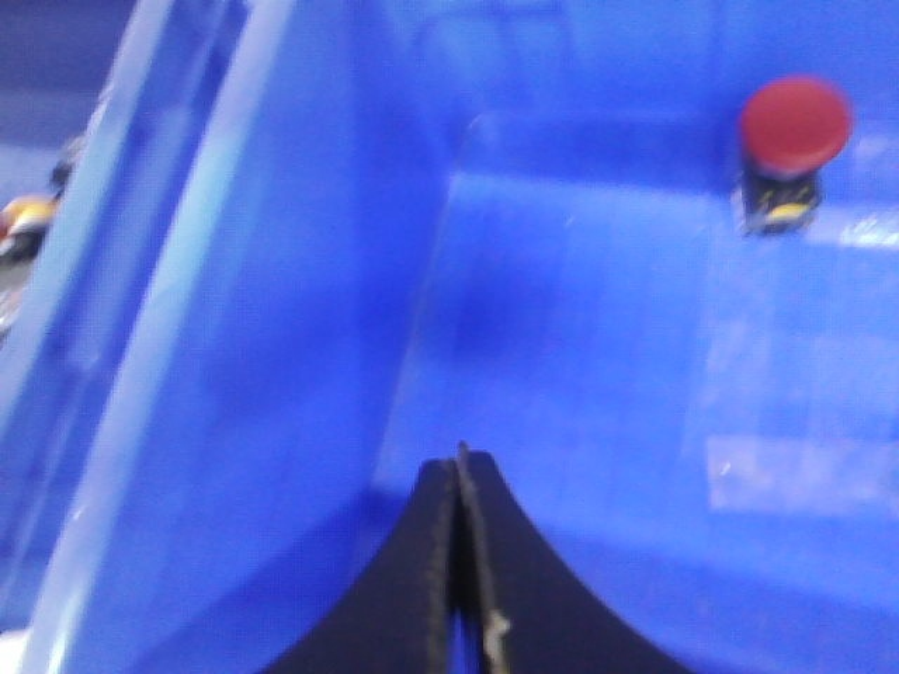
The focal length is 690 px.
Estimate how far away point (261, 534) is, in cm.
26.1
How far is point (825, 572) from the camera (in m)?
0.278
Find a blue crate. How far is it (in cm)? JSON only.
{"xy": [454, 230], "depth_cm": 37.7}
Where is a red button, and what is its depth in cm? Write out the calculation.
Position in the image: (797, 118)
Edges: (795, 76), (795, 173)
Size in the image = 173 - 76 = 97 px
True size ≈ 3.8 cm
Distance = focal length · true size / size in the image = 690 · 3.8 / 97 = 27.0 cm
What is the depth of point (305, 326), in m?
0.270
